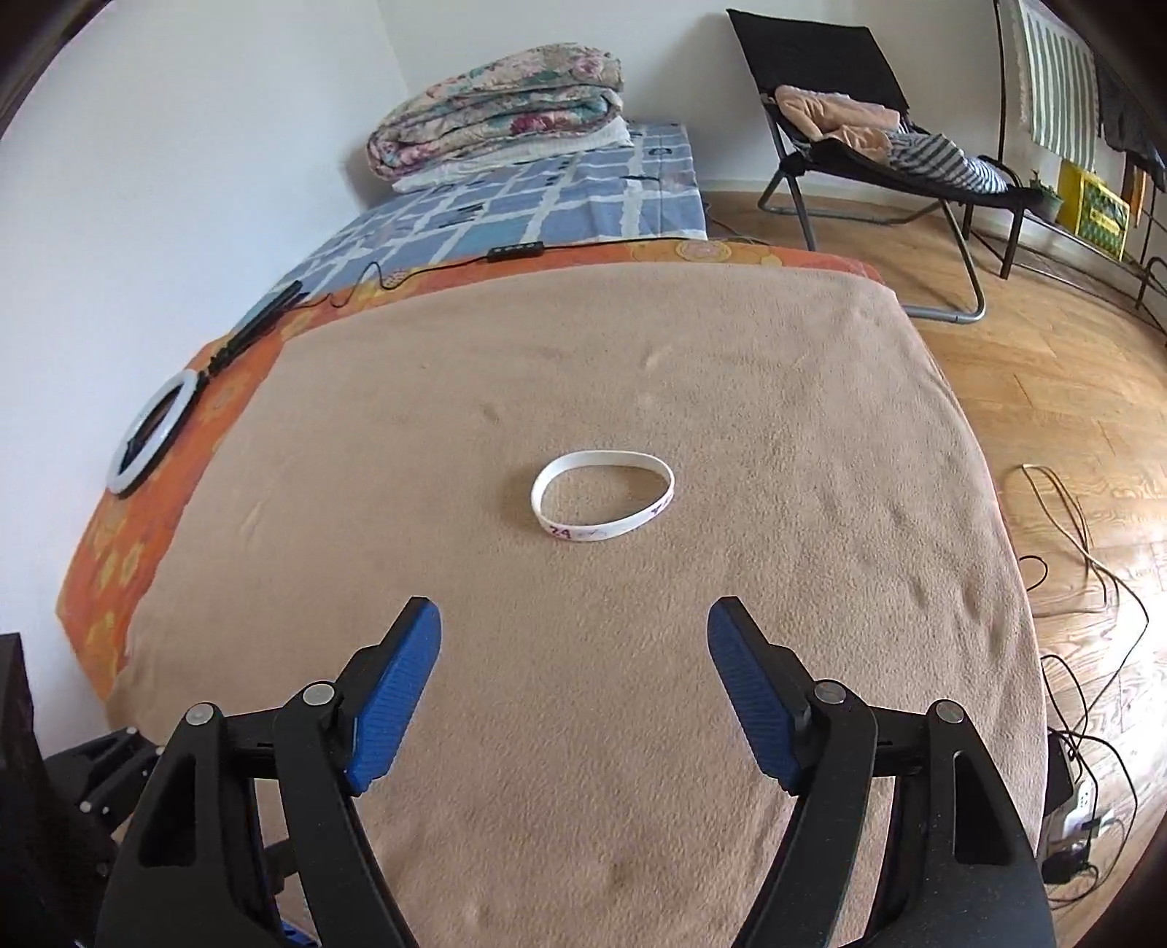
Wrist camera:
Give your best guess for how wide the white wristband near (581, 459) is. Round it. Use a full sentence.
The white wristband near (581, 459) is approximately 8cm in width.

